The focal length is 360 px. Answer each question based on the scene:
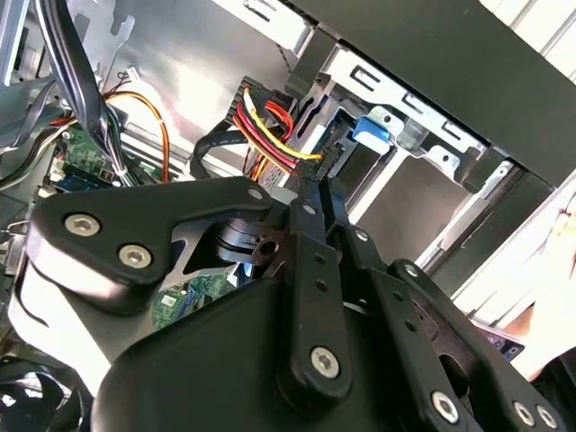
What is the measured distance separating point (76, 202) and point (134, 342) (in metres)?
0.032

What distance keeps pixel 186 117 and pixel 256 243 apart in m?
0.227

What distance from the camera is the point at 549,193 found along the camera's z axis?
16.1cm

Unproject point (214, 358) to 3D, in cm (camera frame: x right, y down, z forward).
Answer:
(-1.3, 2.5, 6.2)

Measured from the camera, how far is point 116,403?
51mm

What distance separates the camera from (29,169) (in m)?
0.296

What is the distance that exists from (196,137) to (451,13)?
0.234 meters

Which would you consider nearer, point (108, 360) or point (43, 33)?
point (108, 360)

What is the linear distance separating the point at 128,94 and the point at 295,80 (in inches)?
7.28

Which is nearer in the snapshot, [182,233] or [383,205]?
[182,233]

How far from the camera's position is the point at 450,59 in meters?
0.132

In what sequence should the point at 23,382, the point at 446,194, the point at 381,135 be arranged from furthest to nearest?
the point at 23,382 > the point at 446,194 > the point at 381,135

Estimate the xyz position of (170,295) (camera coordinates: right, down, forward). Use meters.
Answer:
(-0.121, 0.085, 0.371)

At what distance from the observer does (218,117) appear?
30.7cm

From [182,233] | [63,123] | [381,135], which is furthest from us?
[63,123]

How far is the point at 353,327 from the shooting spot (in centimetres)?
8.5

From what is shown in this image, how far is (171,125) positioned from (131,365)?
28.1 centimetres

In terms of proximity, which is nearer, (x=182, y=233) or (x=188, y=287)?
(x=182, y=233)

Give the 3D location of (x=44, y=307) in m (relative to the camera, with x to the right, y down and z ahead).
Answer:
(-0.050, 0.019, 0.073)

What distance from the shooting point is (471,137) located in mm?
152

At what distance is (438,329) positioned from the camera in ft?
0.329

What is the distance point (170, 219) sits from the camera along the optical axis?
0.084 meters

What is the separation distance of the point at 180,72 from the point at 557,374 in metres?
0.619
